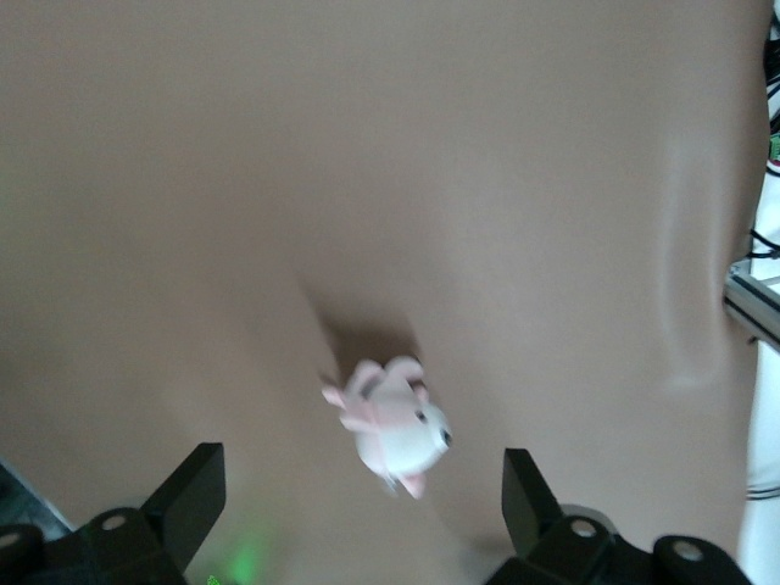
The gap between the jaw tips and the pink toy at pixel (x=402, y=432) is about 40 cm.
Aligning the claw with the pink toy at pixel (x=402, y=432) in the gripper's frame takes 2 cm to the right and 13 cm down.
